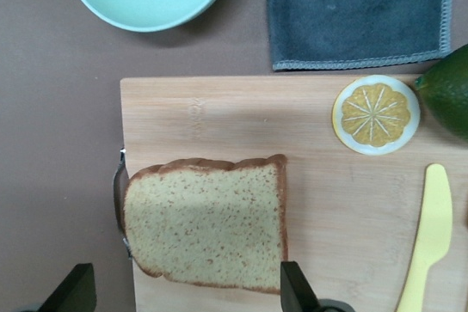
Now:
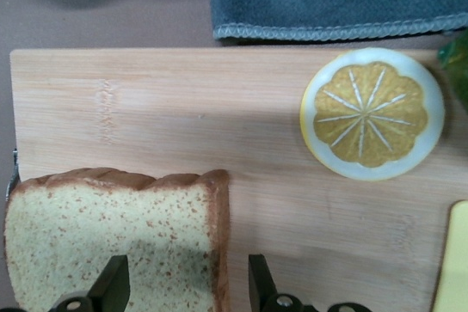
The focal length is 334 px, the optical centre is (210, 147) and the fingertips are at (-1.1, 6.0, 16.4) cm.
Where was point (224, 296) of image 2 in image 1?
[286, 235]
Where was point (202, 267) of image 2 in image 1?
[272, 217]
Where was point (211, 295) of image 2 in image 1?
[279, 235]
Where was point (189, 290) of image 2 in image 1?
[264, 233]
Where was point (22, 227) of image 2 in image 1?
[139, 203]
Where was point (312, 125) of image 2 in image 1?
[340, 123]
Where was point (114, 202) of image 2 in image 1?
[211, 180]
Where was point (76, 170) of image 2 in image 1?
[176, 161]
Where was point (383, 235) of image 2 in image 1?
[386, 189]
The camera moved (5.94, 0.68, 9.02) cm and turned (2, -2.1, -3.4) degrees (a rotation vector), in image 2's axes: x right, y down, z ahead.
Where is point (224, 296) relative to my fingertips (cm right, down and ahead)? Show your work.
Match in image 1: (286, 235)
Lens distortion: small
With the camera's turn undone = (286, 235) rotated by (-2, 2.1, 3.4) degrees = (294, 253)
Shift in x = 294 - 224 = 70 px
Pixels from centre = 294 - 210 = 84 px
Depth = (focal length * move right - pixels from centre * move ahead) / shift = (334 * 5.94 - 84 * 9.02) / 70 = (1983.96 - 757.68) / 70 = 1226.28 / 70 = 17.5 cm
Right of the camera = (x - centre x) * depth / focal length = (224 - 210) * 17.5 / 334 = 0.7 cm
Down from the camera = (y - centre y) * depth / focal length = (296 - 147) * 17.5 / 334 = 7.8 cm
Offset = (right, down, depth) - fingertips = (0.7, 7.8, 17.5) - (-1.1, 6.0, 16.4) = (1.8, 1.8, 1.1) cm
Would the fingertips close on that exact spot? no
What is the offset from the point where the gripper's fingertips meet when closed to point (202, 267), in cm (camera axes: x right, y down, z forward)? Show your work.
Match in image 1: (272, 217)
Lens distortion: small
With the camera's turn undone = (272, 217) rotated by (-2, 2.1, 3.4) degrees = (281, 234)
Shift in x = 281 - 202 = 79 px
Pixels from centre = 281 - 210 = 71 px
Depth = (focal length * move right - pixels from centre * move ahead) / shift = (334 * 5.94 - 71 * 9.02) / 79 = (1983.96 - 640.42) / 79 = 1343.54 / 79 = 17.0 cm
Right of the camera = (x - centre x) * depth / focal length = (202 - 210) * 17.0 / 334 = -0.4 cm
Down from the camera = (y - centre y) * depth / focal length = (267 - 147) * 17.0 / 334 = 6.1 cm
Offset = (right, down, depth) - fingertips = (-0.4, 6.1, 17.0) - (-1.1, 6.0, 16.4) = (0.7, 0.1, 0.6) cm
Would the fingertips close on that exact spot? maybe
